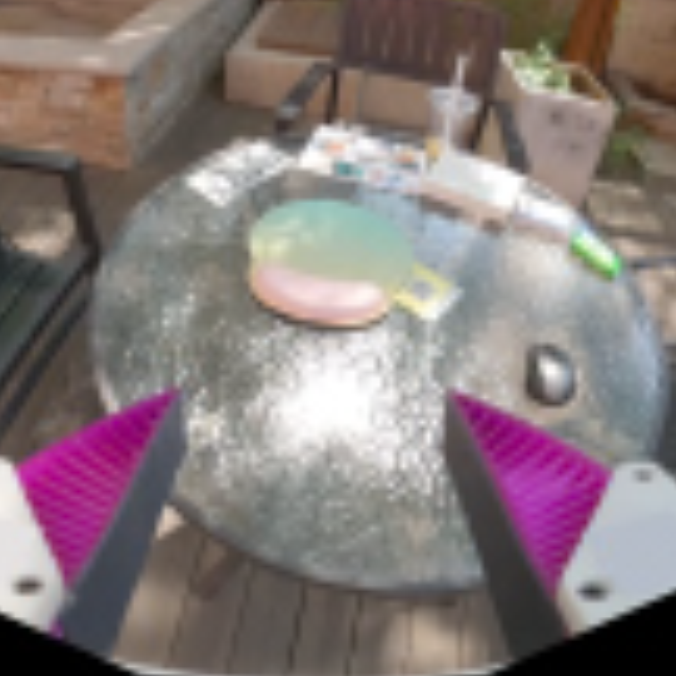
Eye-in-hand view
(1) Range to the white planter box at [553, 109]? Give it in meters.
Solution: 1.826 m
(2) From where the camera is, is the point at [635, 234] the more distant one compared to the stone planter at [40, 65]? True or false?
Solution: true
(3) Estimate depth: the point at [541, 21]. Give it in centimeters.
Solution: 302.1 cm
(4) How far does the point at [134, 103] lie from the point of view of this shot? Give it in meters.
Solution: 1.823 m
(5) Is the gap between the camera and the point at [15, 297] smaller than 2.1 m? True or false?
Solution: true
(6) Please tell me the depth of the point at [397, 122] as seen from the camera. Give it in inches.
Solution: 99.6 in
